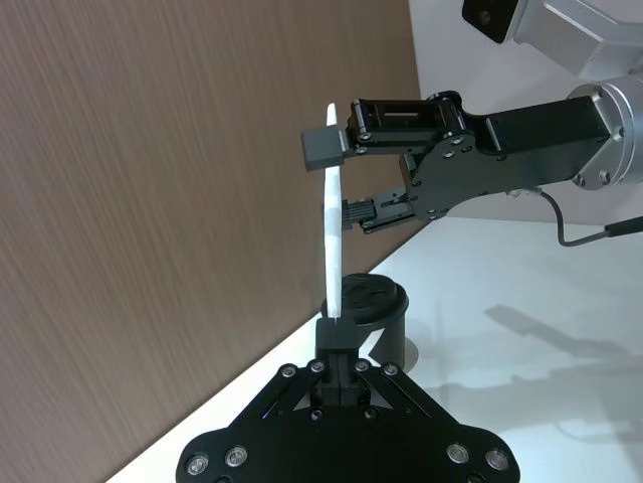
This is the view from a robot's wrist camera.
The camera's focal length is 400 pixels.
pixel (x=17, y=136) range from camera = 31 centimeters
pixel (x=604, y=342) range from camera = 42 centimeters
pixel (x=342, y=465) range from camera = 10 centimeters
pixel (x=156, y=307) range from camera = 41 centimeters
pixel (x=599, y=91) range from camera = 20 centimeters
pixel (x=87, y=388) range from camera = 37 centimeters
